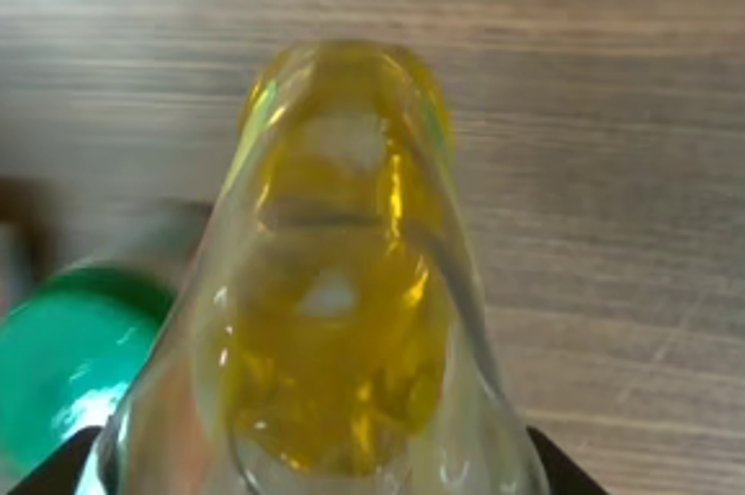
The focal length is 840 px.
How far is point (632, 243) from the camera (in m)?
0.259
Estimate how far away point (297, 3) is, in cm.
26.8
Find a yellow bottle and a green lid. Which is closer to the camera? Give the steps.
Yellow bottle: pixel (310, 493), depth ≈ 6.9 cm
Green lid: pixel (70, 344), depth ≈ 21.6 cm
Comparison: 6.9 < 21.6
Closer to the camera: yellow bottle
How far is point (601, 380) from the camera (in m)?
0.271
